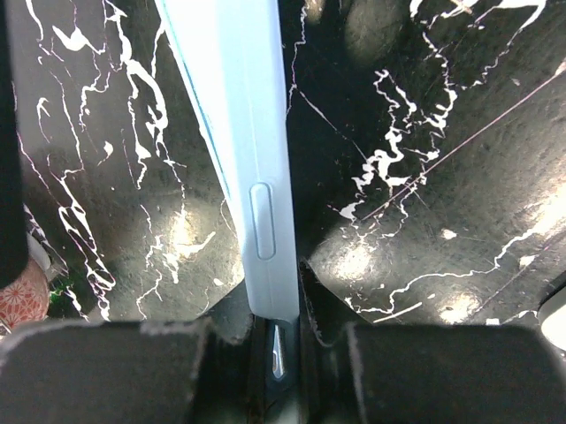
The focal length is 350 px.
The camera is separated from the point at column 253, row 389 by 2.7 inches.
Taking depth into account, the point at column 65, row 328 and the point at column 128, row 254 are 7.9 inches apart.
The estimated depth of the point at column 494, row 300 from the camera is 5.3 inches.
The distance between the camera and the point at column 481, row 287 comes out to 5.2 inches.
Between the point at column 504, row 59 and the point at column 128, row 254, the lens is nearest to the point at column 504, row 59.
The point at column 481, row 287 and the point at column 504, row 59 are 3.3 inches apart.
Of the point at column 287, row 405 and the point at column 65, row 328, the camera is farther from the point at column 287, row 405.
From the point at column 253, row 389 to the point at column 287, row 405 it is 1.4 inches.
